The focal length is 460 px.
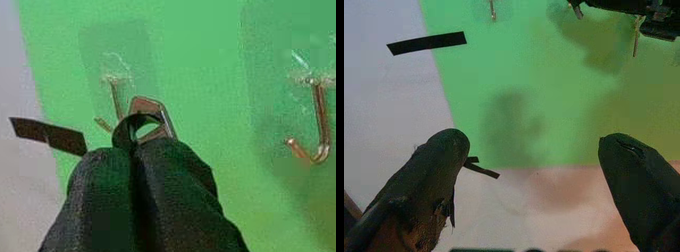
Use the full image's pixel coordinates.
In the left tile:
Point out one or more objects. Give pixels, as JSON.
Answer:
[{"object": "key ring", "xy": [144, 116]}]

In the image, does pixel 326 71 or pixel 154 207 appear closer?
pixel 154 207

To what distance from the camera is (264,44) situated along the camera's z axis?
14.8 cm

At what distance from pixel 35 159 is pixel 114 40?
15.2 cm

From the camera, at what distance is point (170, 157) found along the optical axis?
8.9cm

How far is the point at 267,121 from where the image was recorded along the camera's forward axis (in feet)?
0.516

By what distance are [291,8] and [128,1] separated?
0.073m

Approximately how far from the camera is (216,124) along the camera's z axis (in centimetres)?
17.4

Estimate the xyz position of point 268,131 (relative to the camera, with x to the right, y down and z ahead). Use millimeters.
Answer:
(32, 2, 158)

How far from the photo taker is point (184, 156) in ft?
0.309

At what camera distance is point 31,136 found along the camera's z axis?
1.033ft

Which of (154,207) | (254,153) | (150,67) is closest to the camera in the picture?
(154,207)

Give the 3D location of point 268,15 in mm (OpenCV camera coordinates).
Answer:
(29, -33, 144)

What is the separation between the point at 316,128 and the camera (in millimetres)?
145

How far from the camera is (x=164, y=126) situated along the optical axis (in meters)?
0.121

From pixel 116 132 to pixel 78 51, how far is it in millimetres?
131

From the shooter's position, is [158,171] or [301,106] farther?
[301,106]

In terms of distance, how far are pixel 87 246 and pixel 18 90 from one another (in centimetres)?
26.2
